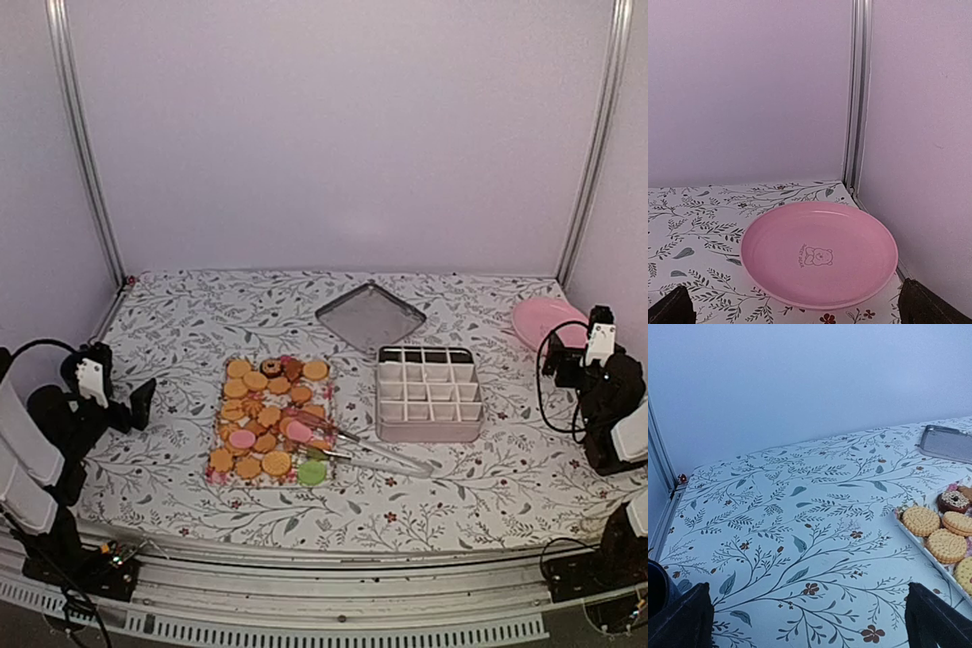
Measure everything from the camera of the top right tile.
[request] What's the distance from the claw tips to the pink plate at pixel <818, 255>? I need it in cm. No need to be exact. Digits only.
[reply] 23
